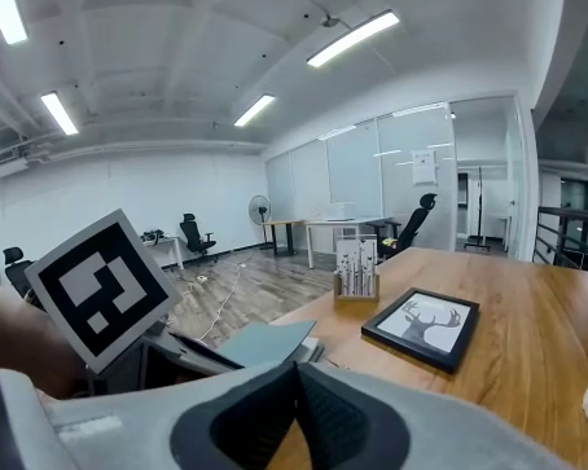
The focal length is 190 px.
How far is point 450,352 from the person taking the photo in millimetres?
197

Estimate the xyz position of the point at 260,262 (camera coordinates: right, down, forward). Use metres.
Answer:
(-0.682, 0.552, 3.956)

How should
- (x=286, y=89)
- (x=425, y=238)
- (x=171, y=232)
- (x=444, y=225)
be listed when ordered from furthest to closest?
(x=171, y=232)
(x=286, y=89)
(x=425, y=238)
(x=444, y=225)

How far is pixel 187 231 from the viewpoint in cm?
423.7

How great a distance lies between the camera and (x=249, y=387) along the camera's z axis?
64mm

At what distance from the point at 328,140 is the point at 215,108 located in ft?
9.004

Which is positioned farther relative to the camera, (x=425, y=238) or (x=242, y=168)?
(x=242, y=168)

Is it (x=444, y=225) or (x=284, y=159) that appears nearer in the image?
(x=444, y=225)

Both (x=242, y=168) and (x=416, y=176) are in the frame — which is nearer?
(x=416, y=176)

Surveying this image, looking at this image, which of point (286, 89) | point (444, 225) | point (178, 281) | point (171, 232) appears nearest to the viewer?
point (444, 225)

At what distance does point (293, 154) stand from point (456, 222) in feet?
12.084

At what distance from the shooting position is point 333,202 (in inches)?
155.05

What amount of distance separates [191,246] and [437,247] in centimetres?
485.2

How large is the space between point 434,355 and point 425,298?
0.181 meters

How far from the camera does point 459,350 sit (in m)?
0.197

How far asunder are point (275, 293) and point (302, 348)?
7.132ft

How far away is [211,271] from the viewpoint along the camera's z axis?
3626 mm

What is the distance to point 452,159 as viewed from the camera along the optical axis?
2287 millimetres

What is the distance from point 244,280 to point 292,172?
296.4 cm

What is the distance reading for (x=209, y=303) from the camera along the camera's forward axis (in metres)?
2.183

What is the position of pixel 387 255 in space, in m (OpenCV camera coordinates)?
(1.274, 0.256, 2.492)

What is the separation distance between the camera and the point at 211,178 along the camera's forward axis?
4.791m

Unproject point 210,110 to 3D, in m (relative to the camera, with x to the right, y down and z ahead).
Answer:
(-1.958, -3.027, 4.194)
